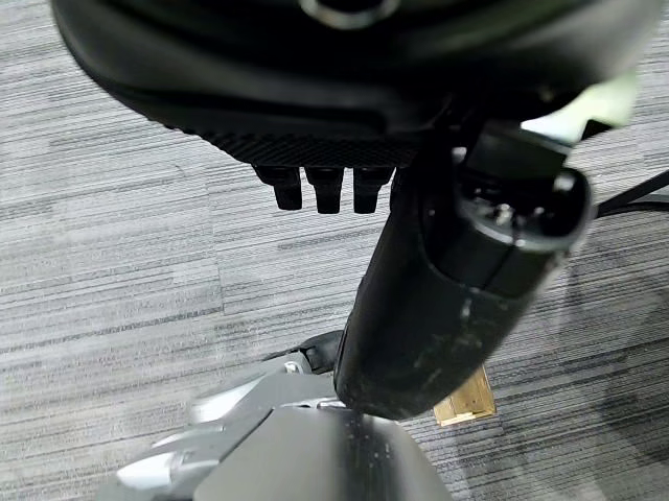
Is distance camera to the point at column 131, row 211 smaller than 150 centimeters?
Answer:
yes
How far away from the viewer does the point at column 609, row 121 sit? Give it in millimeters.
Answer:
Its depth is about 47 millimeters.
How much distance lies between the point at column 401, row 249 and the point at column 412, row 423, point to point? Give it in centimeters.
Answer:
~63.0 centimeters
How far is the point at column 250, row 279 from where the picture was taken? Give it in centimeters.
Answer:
64.2 centimeters or so.
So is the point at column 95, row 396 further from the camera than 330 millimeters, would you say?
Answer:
yes
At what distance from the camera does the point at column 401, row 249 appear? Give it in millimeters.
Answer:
The depth is 62 millimeters.
